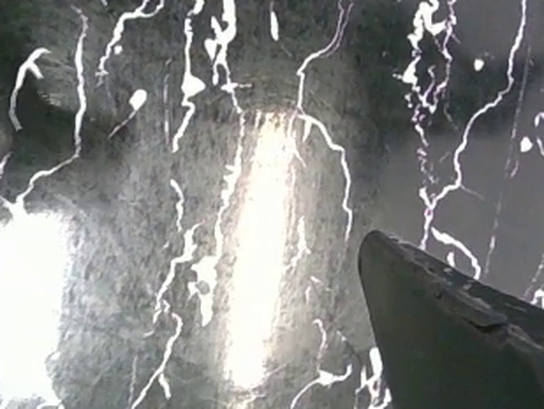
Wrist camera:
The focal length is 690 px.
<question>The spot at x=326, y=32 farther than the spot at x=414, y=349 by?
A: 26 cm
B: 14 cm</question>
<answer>B</answer>
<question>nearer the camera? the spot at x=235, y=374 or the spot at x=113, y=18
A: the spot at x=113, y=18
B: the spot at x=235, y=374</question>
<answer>A</answer>
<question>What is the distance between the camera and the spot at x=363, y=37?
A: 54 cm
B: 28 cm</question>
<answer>B</answer>
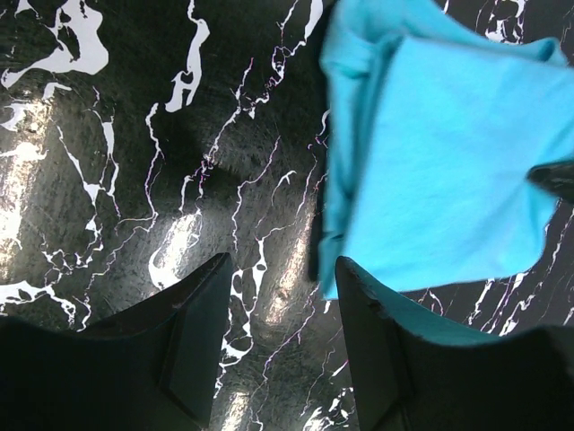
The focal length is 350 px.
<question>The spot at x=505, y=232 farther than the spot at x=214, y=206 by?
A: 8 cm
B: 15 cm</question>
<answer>A</answer>
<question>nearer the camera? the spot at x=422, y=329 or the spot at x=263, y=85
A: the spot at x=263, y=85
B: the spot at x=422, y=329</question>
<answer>B</answer>
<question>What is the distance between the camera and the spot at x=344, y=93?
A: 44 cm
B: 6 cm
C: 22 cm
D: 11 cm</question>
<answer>C</answer>
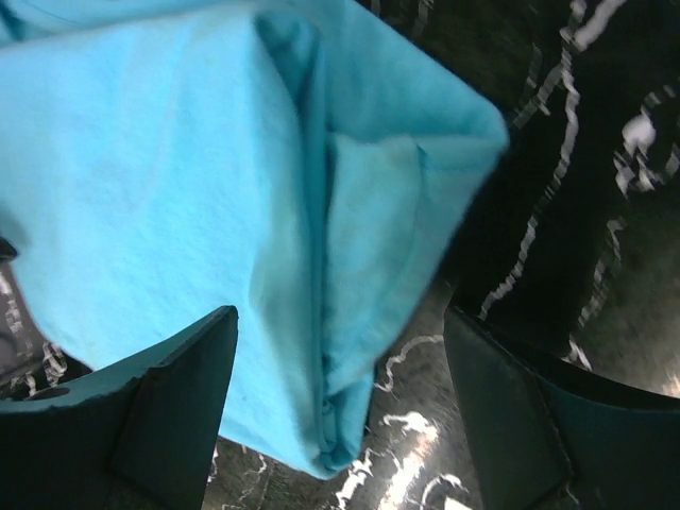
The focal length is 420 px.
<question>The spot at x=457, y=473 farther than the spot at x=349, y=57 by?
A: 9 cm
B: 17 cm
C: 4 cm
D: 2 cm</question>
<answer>C</answer>
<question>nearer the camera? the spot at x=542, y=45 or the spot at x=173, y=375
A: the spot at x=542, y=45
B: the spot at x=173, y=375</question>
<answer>B</answer>
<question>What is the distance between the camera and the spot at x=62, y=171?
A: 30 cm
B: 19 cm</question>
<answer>B</answer>
